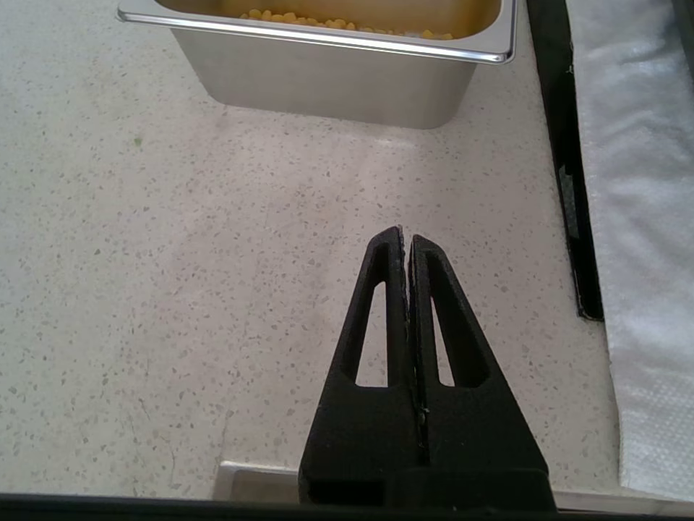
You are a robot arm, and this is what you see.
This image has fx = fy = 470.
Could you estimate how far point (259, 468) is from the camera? about 24.1 cm
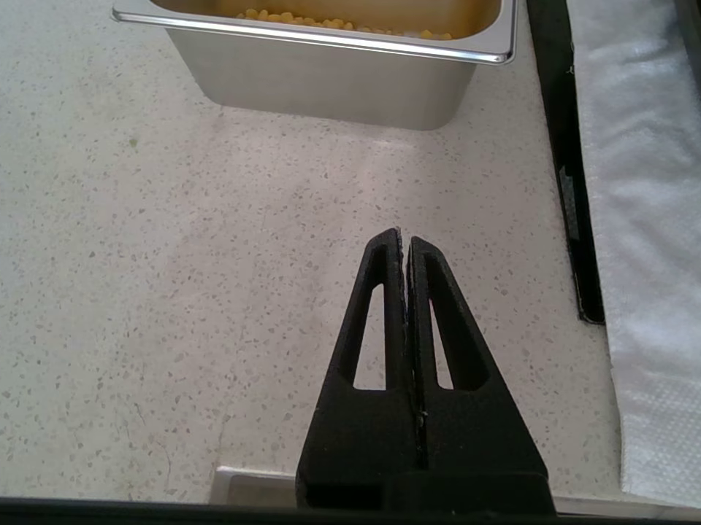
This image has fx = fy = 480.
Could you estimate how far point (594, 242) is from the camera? about 29.4 cm
